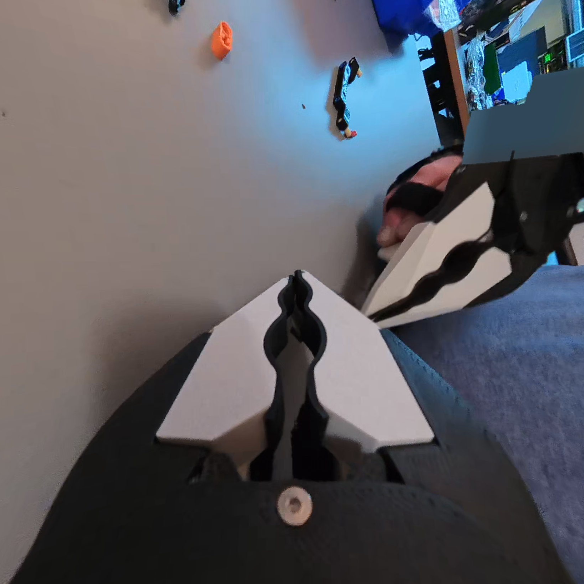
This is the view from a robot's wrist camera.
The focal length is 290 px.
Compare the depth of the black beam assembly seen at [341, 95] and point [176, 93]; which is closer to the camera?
point [176, 93]
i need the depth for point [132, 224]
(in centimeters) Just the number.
11.1
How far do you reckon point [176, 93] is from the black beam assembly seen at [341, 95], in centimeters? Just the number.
16.4
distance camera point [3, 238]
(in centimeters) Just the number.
8.4
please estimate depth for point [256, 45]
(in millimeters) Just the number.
188
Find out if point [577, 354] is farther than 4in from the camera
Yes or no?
Yes
